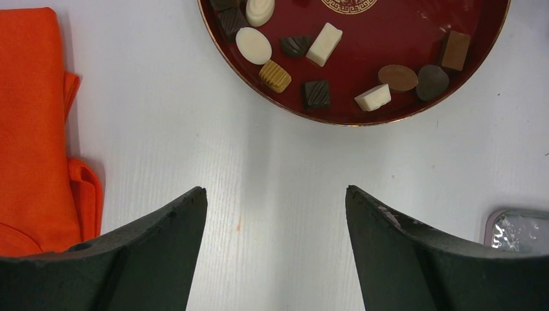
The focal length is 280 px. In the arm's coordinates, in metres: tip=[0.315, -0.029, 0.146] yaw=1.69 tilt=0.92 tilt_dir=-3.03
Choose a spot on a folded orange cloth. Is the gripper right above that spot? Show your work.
Folded orange cloth: at (32, 129)
Spot straight below the gripper: (276, 179)
Offset right in the image ≈ -0.227 m
Offset up in the image ≈ 0.049 m
Image right, in the arm's axes = (cos(yaw), sin(yaw)) = (cos(1.69), sin(1.69)) = (-0.119, 0.993)
Image up, in the arm's axes = (-sin(yaw), cos(yaw)) = (-0.993, -0.119)
Move = offset right × image right + offset up × image up = -0.227 × (-0.119, 0.993) + 0.049 × (-0.993, -0.119) = (-0.022, -0.231) m
Goal = tip + move = (0.315, -0.029) + (-0.022, -0.231) = (0.293, -0.260) m
Length of the move = √((-0.022)² + (-0.231)²) = 0.232 m
Lined up (within 0.02 m)? 0.232 ≥ 0.02, so no
